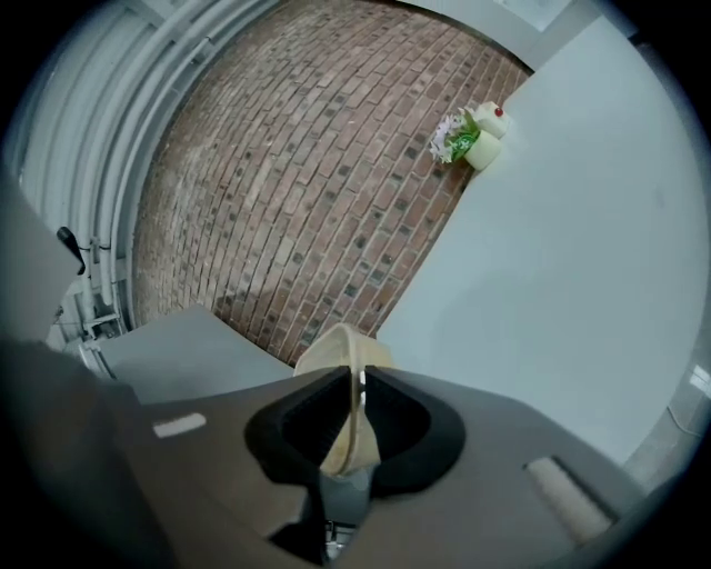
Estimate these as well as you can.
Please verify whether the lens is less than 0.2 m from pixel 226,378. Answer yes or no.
no
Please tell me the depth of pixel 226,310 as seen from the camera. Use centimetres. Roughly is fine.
69 cm
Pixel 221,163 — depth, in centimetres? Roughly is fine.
53 cm
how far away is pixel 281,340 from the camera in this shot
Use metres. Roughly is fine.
0.69 m
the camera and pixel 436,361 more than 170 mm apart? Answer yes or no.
yes
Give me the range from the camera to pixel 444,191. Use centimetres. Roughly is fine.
51 cm
